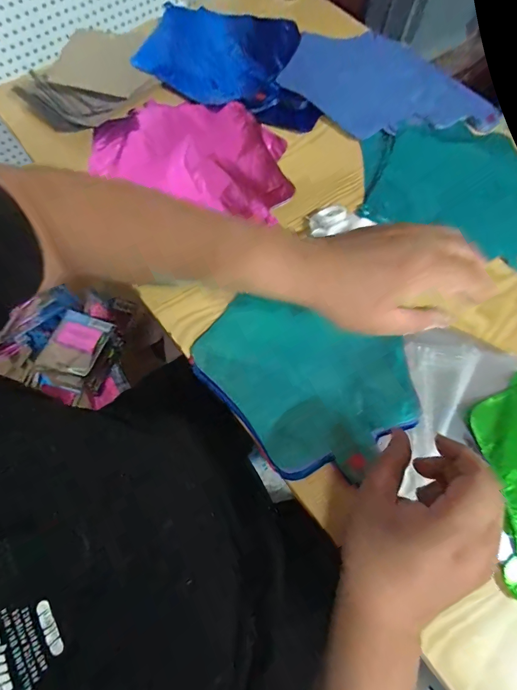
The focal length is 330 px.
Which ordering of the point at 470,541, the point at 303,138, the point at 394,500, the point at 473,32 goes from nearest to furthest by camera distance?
1. the point at 470,541
2. the point at 394,500
3. the point at 303,138
4. the point at 473,32

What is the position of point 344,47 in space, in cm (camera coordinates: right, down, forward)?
(14.7, -51.2, 57.4)

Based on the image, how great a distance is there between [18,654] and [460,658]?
1.099ft

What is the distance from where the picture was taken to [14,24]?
55.9 cm

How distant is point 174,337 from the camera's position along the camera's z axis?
38.0cm

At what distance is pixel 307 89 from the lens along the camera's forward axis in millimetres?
532

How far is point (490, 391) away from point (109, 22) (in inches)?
36.18

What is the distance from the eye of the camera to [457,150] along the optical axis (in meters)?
0.485

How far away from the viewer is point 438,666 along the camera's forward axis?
28.1 centimetres

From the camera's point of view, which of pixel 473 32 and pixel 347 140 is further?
pixel 473 32

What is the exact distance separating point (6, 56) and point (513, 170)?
0.854 m

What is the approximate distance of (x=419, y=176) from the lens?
1.503 feet

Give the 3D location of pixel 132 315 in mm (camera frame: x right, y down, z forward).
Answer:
(-326, -75, 855)

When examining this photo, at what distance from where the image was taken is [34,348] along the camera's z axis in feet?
2.572

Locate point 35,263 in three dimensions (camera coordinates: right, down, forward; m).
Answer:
(-0.201, -0.074, 0.298)

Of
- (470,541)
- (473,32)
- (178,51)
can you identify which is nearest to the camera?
(470,541)

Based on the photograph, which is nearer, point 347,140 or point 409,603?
point 409,603

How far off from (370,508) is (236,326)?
224mm

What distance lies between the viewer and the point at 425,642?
0.944ft

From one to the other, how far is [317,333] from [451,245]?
16.3cm

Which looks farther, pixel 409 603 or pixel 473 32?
pixel 473 32

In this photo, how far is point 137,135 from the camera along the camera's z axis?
1.561 feet

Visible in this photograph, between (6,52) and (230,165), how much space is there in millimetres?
496
